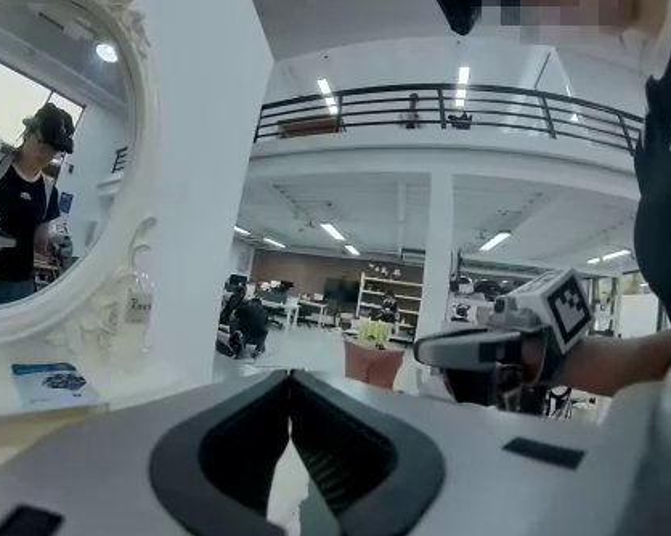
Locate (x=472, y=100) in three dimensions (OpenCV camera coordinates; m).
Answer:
(1.924, -2.173, 2.720)

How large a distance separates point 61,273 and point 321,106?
351.7 centimetres

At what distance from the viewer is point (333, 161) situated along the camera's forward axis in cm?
261.6

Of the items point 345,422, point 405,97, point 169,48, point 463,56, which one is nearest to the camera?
point 345,422

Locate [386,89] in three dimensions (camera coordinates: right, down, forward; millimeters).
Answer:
(774, -2399, 2855)

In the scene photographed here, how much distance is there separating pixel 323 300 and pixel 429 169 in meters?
3.75

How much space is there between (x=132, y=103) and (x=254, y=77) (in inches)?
22.71

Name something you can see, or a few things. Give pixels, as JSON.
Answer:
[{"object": "oval mirror", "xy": [0, 164]}]

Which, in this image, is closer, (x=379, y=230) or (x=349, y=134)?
(x=349, y=134)

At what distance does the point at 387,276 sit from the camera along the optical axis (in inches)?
210.33

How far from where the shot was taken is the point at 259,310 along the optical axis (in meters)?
3.94

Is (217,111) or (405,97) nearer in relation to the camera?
(217,111)

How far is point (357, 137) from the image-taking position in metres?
2.51

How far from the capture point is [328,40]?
118.48 inches

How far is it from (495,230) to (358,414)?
15.630 ft

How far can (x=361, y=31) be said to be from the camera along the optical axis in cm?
282.7

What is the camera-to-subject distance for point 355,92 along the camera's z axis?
292.9cm

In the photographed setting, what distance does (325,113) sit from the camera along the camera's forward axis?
9.927 feet
